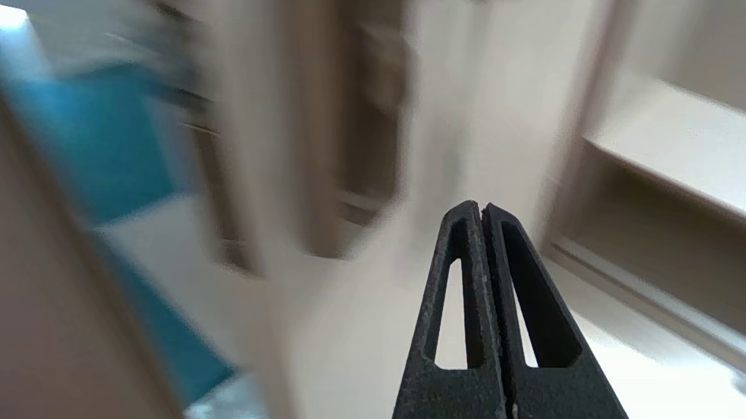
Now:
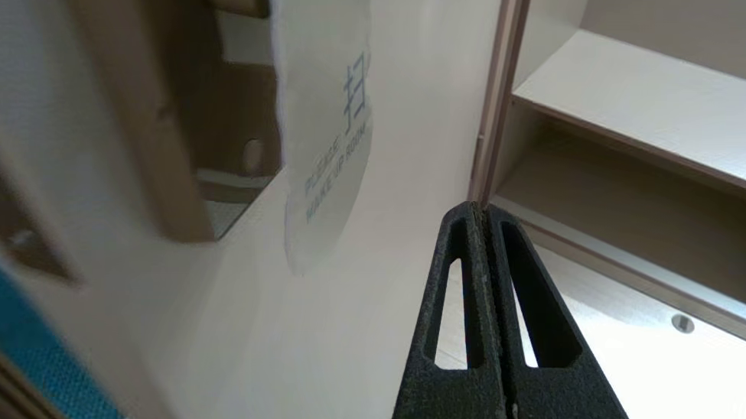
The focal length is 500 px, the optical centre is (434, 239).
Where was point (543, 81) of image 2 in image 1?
[620, 131]
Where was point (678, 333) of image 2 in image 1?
[738, 396]
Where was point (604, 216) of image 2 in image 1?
[674, 272]
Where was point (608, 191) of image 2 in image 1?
[682, 247]
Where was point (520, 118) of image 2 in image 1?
[598, 168]
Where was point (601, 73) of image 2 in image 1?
[686, 131]
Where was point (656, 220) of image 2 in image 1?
[729, 283]
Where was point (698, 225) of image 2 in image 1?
out of view
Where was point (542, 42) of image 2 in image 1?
[627, 97]
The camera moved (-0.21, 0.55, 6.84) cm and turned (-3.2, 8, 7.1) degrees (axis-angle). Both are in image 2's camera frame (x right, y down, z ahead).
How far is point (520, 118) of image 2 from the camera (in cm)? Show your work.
Same point in image 1: (598, 168)
Lens distortion: small
Corrected for the turn = (598, 168) rotated by (3.2, -8, -7.1) degrees = (514, 127)
Parallax in y = 127 − 118 = 9 px, too small to triangulate
Estimated depth ≈ 125.8 cm
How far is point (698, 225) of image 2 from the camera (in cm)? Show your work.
Same point in image 1: out of view, so can't triangulate
Estimated depth ≈ 138.8 cm
